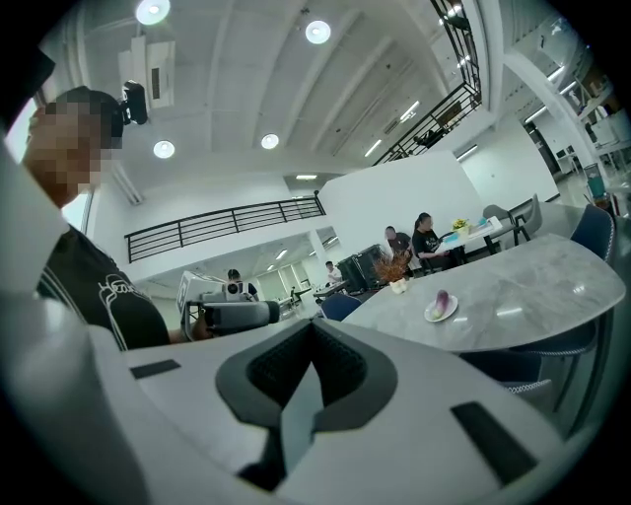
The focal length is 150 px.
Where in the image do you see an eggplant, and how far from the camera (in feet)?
x=443, y=300, 1.5 feet
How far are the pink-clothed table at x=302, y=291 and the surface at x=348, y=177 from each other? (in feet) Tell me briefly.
I can't see the pink-clothed table here.
